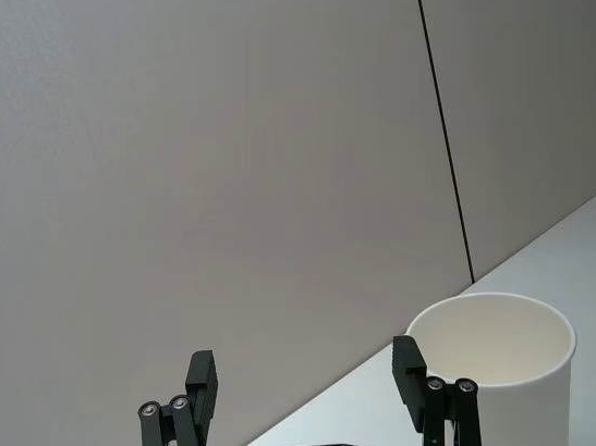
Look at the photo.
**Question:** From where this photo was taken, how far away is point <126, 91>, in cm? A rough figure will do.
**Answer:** Somewhere near 29 centimetres.

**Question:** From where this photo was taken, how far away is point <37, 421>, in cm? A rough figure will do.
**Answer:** Somewhere near 28 centimetres.

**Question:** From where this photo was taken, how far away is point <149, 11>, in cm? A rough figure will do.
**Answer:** Somewhere near 29 centimetres.

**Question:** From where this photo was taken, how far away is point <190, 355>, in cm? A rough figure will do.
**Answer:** Somewhere near 33 centimetres.

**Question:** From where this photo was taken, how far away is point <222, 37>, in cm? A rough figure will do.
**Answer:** Somewhere near 32 centimetres.

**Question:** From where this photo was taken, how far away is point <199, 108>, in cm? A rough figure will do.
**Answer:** Somewhere near 32 centimetres.

